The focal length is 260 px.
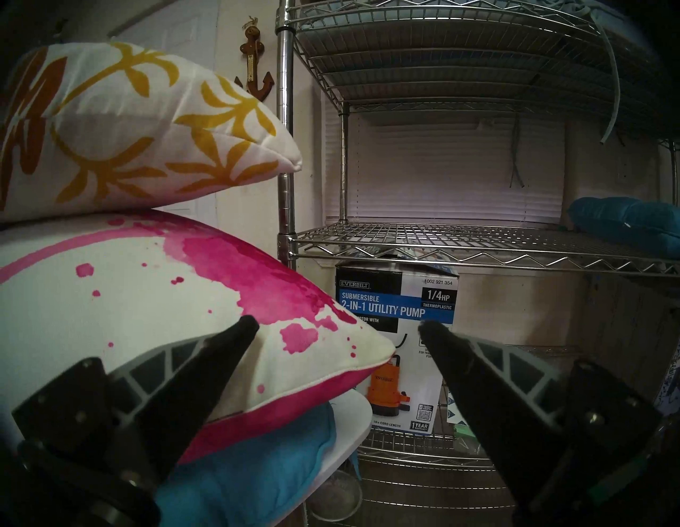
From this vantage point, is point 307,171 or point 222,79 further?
point 307,171

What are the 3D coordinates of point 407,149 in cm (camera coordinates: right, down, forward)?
(24.5, -39.2, 88.5)

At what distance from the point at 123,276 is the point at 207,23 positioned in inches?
52.54

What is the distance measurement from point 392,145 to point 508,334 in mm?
783

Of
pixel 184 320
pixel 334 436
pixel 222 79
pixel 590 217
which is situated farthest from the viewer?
pixel 590 217

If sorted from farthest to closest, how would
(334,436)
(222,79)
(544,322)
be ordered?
1. (544,322)
2. (334,436)
3. (222,79)

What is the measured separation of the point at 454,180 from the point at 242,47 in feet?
2.96

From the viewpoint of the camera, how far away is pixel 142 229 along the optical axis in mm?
143

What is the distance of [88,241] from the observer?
0.371 feet

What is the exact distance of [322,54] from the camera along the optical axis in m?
0.47

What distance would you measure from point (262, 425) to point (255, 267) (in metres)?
0.09

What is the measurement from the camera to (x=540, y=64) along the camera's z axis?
40.7 cm

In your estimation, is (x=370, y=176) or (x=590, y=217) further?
(x=370, y=176)

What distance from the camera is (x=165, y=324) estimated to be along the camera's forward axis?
0.351 feet

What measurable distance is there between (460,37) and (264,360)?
1.851 feet

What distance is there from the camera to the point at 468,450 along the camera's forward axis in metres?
0.43

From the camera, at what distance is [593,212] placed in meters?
0.51

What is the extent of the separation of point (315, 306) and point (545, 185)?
98.8 centimetres

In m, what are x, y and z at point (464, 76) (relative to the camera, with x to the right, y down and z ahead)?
(0.289, -0.422, 0.525)

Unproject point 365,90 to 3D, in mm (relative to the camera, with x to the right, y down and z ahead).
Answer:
(72, -447, 640)

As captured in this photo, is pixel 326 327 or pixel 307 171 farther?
pixel 307 171

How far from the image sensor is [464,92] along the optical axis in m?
0.61

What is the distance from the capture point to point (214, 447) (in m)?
0.12
